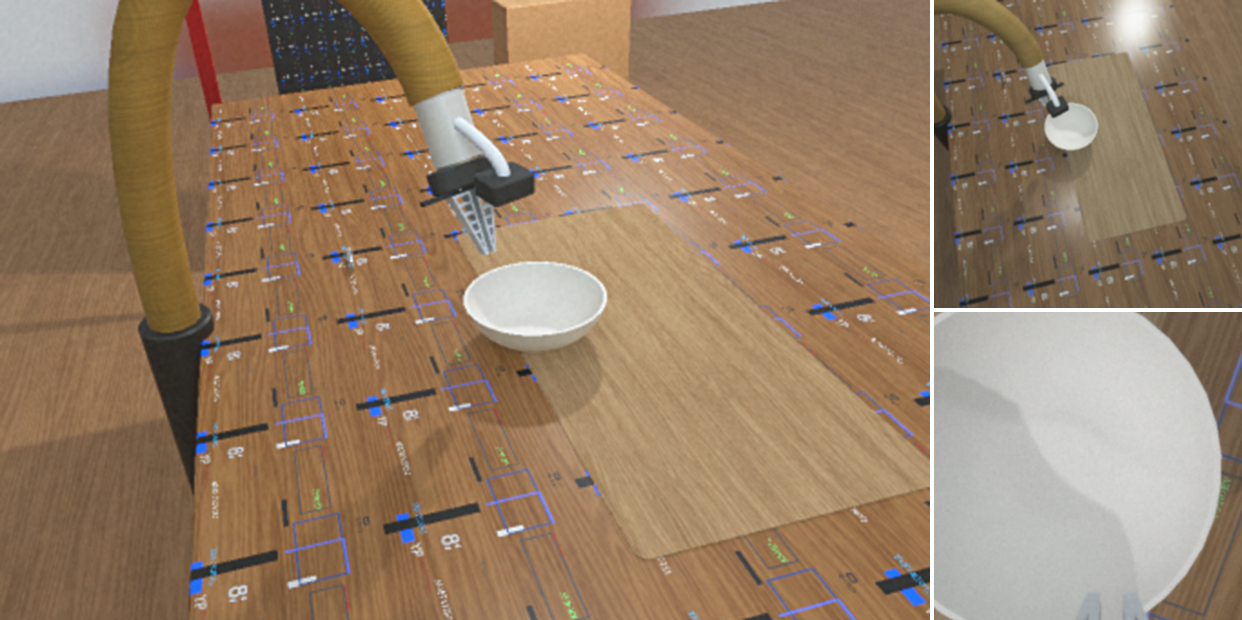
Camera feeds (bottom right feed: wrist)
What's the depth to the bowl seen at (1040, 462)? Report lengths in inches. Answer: 7.6 inches
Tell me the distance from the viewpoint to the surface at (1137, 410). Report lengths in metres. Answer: 0.175 metres
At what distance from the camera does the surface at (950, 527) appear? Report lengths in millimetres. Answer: 181 millimetres
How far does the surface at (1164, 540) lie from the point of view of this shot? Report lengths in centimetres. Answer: 15.9 centimetres
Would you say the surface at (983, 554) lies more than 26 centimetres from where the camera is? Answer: no
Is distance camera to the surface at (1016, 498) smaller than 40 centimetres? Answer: yes
